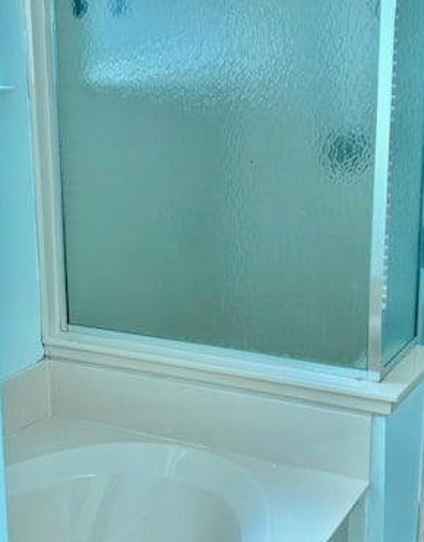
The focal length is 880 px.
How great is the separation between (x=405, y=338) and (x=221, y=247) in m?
0.57

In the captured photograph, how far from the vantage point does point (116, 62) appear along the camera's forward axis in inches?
95.9

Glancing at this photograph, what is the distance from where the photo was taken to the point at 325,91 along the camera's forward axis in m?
2.19

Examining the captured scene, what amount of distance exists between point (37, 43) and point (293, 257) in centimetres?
90

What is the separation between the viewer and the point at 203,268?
8.20 feet

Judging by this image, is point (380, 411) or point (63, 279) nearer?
point (380, 411)

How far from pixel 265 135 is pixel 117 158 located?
1.48 feet

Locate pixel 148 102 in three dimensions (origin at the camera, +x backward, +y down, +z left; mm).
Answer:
(-2446, -468, 177)

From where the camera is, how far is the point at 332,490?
2.17 m

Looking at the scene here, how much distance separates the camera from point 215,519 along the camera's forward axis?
2.19 m

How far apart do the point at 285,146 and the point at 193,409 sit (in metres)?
0.76

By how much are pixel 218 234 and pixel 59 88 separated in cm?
60

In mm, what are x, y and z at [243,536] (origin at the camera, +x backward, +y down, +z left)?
(-2010, 612, -72)

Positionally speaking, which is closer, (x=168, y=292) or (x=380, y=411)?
(x=380, y=411)

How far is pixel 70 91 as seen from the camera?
2.47m

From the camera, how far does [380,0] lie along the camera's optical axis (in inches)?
80.4

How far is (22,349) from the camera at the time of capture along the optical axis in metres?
2.50

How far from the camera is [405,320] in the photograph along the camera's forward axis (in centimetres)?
241

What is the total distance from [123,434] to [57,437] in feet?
0.61

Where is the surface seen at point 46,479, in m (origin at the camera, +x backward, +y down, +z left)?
(-2.30, 0.55, 0.44)
